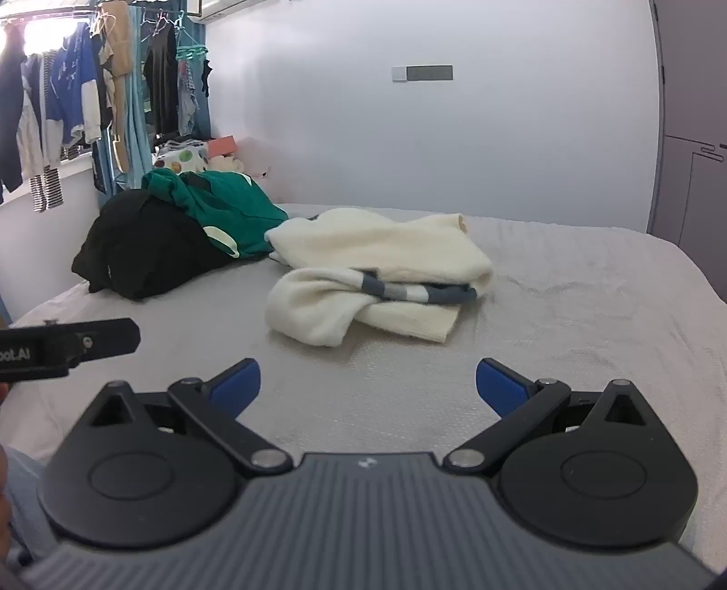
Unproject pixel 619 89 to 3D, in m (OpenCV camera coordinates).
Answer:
(1.473, -1.121, 1.279)

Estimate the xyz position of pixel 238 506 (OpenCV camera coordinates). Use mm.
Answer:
(-21, 37, 42)

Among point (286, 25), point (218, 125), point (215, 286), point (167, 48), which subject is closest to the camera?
point (215, 286)

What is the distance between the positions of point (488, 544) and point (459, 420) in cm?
35.6

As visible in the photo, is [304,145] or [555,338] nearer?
[555,338]

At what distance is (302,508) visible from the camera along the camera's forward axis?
0.142 feet

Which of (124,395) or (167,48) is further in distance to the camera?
(167,48)

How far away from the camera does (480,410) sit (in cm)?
36.6

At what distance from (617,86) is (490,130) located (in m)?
0.903

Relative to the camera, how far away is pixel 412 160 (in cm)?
184.3

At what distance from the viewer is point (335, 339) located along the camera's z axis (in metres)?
0.459

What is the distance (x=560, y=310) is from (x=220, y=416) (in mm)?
586

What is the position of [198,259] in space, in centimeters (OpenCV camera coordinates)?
(-37.0, -4.7, 66.2)

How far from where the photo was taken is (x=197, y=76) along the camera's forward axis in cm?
149.8

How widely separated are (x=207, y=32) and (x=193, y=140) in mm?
945

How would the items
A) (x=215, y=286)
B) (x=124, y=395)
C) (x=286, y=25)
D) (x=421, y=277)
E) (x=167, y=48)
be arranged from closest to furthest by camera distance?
(x=124, y=395), (x=421, y=277), (x=215, y=286), (x=167, y=48), (x=286, y=25)

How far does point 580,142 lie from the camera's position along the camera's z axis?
1.503 metres

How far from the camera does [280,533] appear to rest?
0.123 feet

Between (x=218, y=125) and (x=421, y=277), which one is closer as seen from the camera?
(x=421, y=277)

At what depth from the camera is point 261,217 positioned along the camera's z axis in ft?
2.604

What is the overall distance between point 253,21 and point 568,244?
2286 mm

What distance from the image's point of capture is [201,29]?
168.8 cm

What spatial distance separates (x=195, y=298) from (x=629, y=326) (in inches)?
32.80
